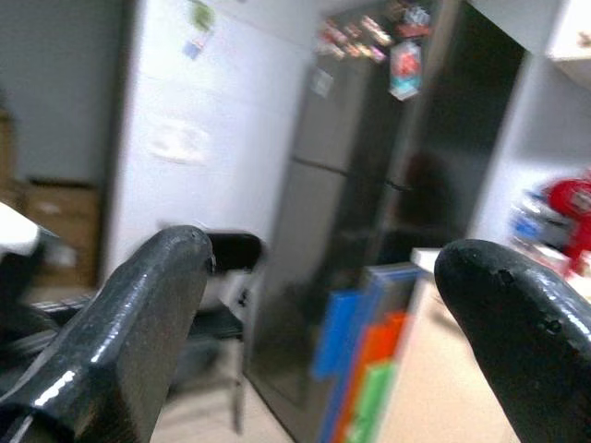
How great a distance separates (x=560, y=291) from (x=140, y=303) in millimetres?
76

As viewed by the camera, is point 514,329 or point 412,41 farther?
point 412,41

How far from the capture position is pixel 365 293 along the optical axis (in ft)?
3.247

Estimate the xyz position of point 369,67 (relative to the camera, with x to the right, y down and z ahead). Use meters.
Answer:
(0.215, -0.430, 1.086)

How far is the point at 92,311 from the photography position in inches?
2.45

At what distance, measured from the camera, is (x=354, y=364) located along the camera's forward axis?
1.013 metres

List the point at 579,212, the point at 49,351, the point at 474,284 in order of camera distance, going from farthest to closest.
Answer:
the point at 579,212 → the point at 474,284 → the point at 49,351

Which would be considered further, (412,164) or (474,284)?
(412,164)

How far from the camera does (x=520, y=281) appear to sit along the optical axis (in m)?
0.073

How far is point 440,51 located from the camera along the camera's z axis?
93.8 cm

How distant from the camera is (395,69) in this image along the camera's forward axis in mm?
1004

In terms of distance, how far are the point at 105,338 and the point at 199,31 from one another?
1.371m

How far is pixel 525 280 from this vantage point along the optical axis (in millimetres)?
72

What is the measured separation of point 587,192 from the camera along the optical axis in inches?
35.42

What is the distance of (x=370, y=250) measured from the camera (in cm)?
103.8

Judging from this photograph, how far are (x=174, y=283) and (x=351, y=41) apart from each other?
1.218 m

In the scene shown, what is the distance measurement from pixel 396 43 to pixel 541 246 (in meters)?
0.651

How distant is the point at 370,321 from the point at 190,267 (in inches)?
36.77

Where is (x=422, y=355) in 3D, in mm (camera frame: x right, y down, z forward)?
(322, 357, 944)

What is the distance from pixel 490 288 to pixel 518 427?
0.093 feet

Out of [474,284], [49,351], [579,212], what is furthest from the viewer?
[579,212]

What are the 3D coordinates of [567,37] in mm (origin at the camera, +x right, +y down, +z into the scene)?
(761, -499, 1047)

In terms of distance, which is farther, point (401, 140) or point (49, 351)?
point (401, 140)
